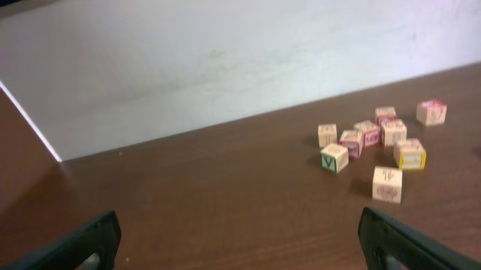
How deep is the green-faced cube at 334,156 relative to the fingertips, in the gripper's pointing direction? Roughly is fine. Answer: 238 millimeters
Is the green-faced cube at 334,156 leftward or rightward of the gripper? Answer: Right
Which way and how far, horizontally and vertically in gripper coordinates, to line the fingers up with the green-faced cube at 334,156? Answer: Right 138 millimeters; down 113 millimeters
